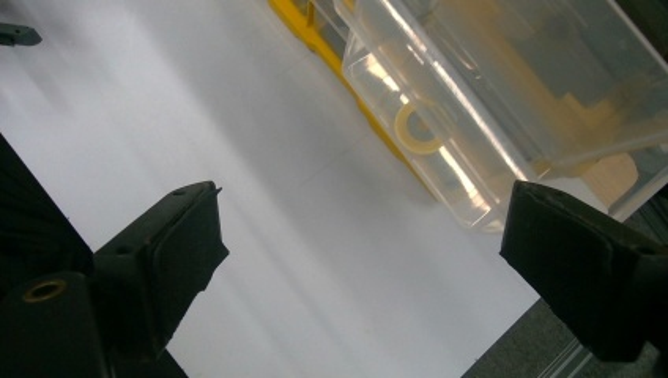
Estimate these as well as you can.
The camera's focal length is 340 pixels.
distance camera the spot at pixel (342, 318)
approximately 37.8 cm
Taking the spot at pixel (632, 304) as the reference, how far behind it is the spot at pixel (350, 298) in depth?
approximately 31.6 cm
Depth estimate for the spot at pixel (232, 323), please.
approximately 36.5 cm
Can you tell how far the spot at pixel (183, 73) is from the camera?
approximately 39.2 cm
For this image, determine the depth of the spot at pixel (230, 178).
approximately 38.4 cm
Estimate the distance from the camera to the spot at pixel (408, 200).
approximately 40.3 cm
